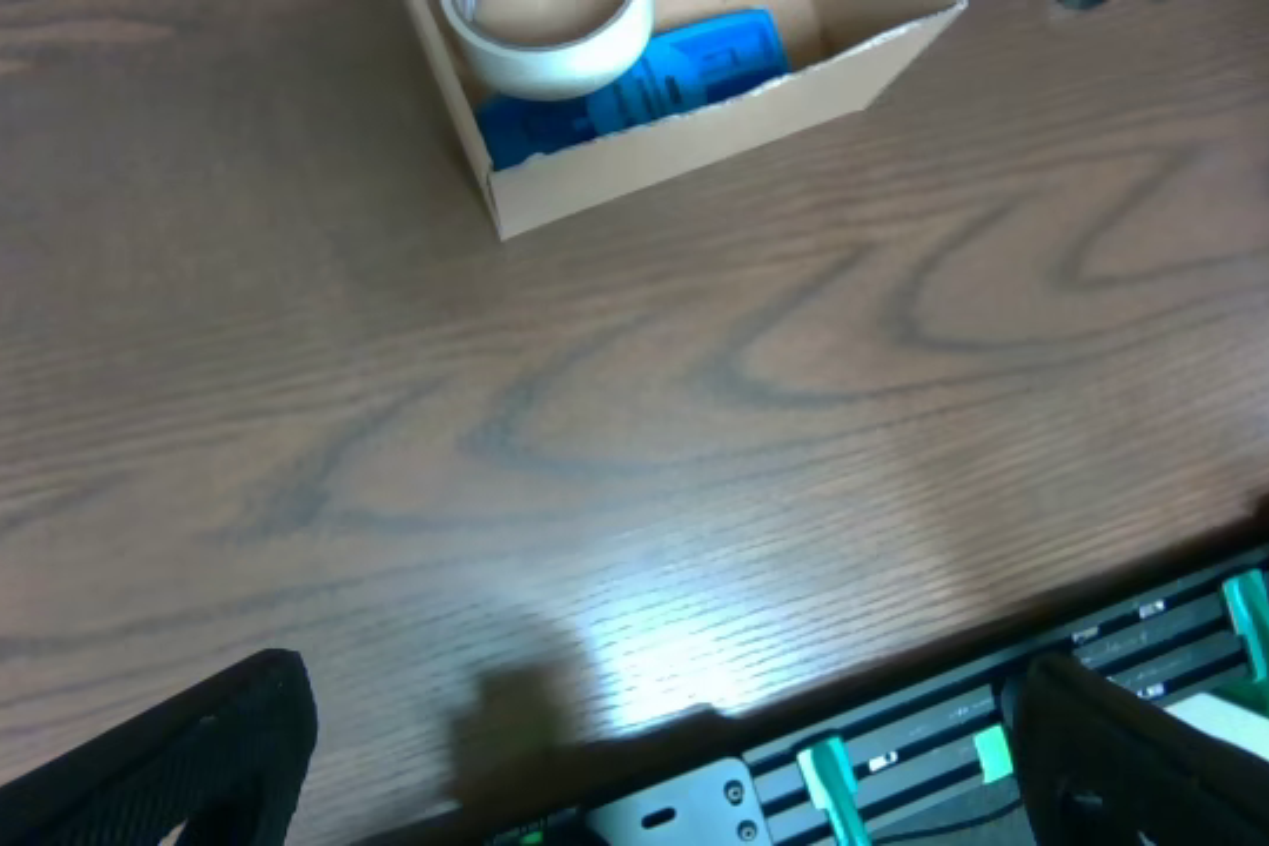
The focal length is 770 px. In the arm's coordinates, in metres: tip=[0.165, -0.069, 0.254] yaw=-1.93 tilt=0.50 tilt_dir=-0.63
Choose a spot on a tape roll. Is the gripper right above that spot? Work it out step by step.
Tape roll: at (565, 71)
Where the gripper would land: (570, 512)
Offset right in the picture ≈ -0.007 m
Offset up in the picture ≈ 0.183 m
Picture right, in the arm's axes = (cos(yaw), sin(yaw)) = (cos(-1.93), sin(-1.93)) = (-0.352, -0.936)
Picture up, in the arm's axes = (-sin(yaw), cos(yaw)) = (0.936, -0.352)
Move = offset right * picture right + offset up * picture up = -0.007 * (-0.352, -0.936) + 0.183 * (0.936, -0.352) = (0.174, -0.058) m
Target = tip + move = (0.165, -0.069) + (0.174, -0.058) = (0.339, -0.127) m
Distance to move = sqrt(0.174^2 + (-0.058)^2) = 0.183 m
Lined up (within 0.02 m)? 0.183 >= 0.02, so no
